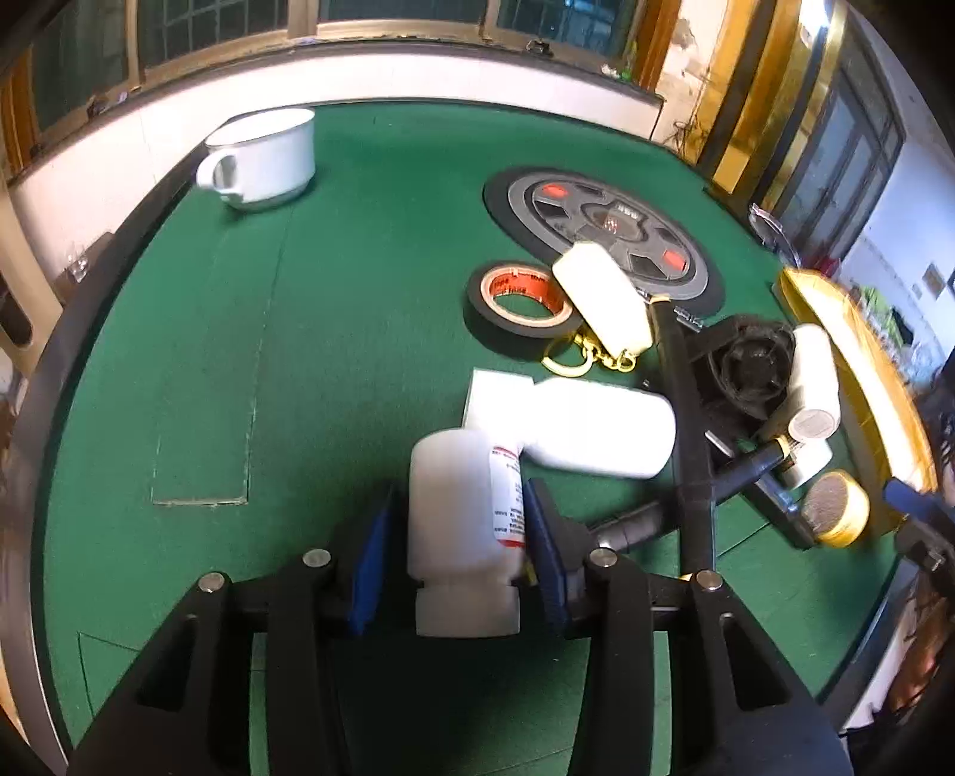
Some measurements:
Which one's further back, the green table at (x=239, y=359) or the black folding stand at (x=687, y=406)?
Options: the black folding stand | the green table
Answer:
the green table
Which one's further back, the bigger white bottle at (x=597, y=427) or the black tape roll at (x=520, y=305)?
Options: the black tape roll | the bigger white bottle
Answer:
the black tape roll
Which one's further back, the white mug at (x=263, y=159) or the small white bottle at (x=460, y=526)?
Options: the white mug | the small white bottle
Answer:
the white mug
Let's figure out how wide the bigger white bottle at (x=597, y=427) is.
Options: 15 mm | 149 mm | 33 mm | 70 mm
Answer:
33 mm
